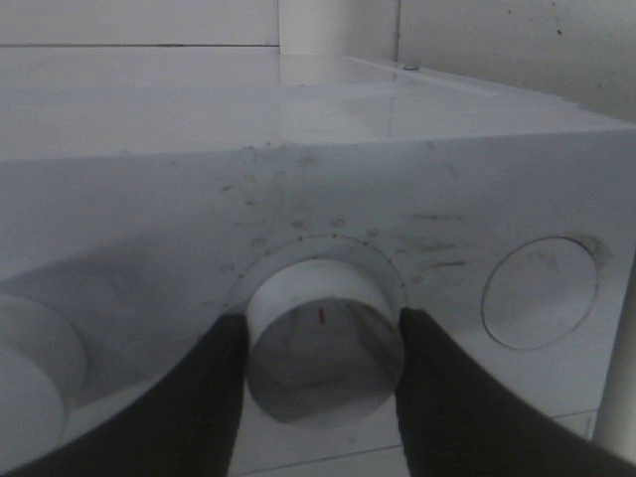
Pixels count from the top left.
(1) To grasp the round button, what opening width is needed, in mm?
Solution: 35
(2) Using depth, how far is the round button located at [542, 292] from the white knob located at [323, 339], in mm?
Solution: 68
